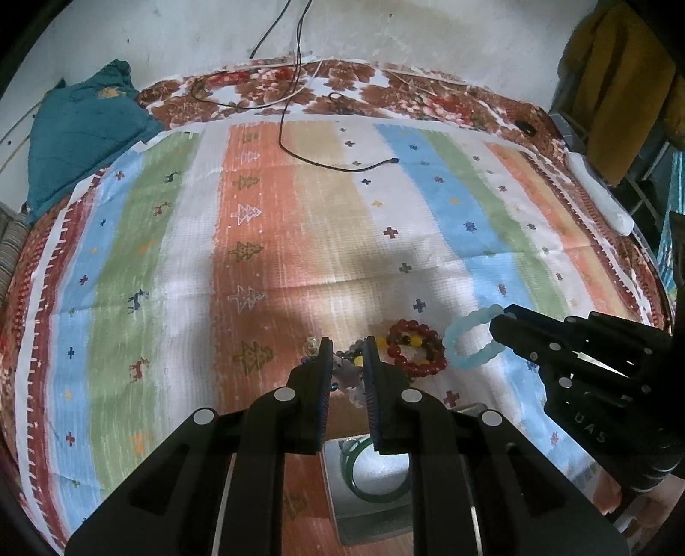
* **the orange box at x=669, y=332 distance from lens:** No orange box visible.
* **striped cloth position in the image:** x=266, y=240
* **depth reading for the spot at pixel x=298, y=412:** 70mm.
